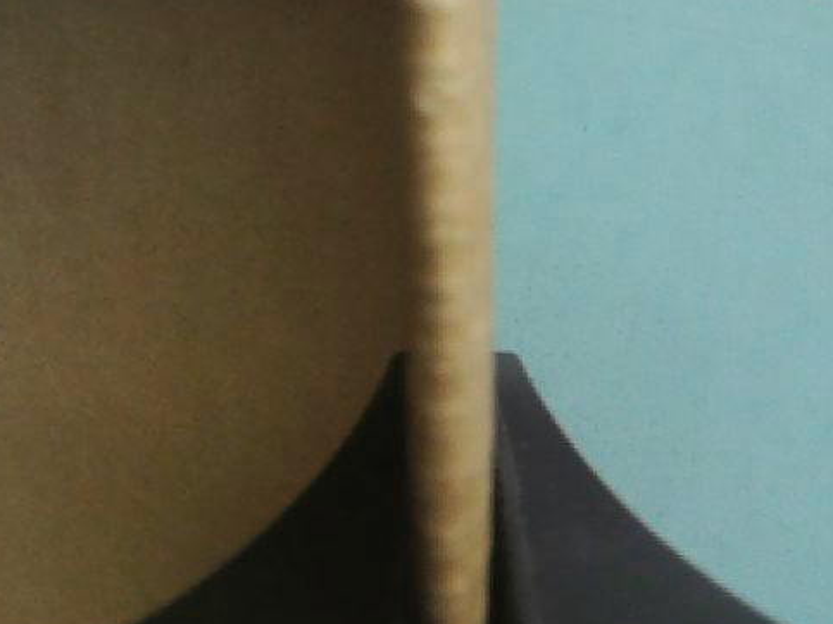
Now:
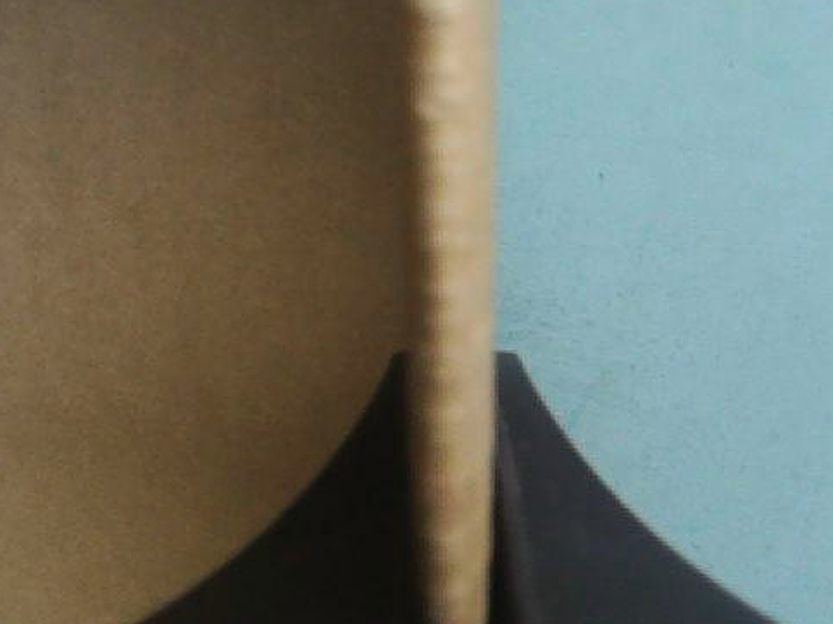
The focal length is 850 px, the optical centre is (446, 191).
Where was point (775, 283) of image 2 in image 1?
[640, 297]
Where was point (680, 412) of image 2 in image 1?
[575, 411]
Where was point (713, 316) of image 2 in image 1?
[593, 329]
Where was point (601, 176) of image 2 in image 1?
[491, 226]
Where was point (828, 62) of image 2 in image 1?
[661, 120]
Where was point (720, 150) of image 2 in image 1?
[584, 196]
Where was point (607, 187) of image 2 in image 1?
[497, 234]
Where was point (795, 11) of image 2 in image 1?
[631, 82]
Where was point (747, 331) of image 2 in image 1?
[622, 338]
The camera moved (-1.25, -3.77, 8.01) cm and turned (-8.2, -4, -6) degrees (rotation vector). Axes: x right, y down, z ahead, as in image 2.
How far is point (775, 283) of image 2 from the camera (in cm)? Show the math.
In image 1: (640, 297)
Lens distortion: small
Corrected for the turn = (640, 297) rotated by (8.2, 4, 6) degrees = (695, 199)
Shift in y = 199 - 283 = -84 px
Pixels from centre = 199 - 191 = 8 px
Depth = (focal length * move down - pixels from centre * move ahead) / shift = (850 * (-3.77) - 8 * 8.01) / (-84) = (-3204.5 - 64.08) / (-84) = -3268.58 / (-84) = 38.9 cm
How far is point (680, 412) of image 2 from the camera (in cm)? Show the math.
In image 1: (575, 411)
Lens distortion: small
Corrected for the turn = (575, 411) rotated by (8.2, 4, 6) degrees = (615, 302)
Shift in y = 302 - 412 = -110 px
Pixels from centre = 302 - 191 = 111 px
Depth = (focal length * move down - pixels from centre * move ahead) / shift = (850 * (-3.77) - 111 * 8.01) / (-110) = (-3204.5 - 889.11) / (-110) = -4093.61 / (-110) = 37.2 cm
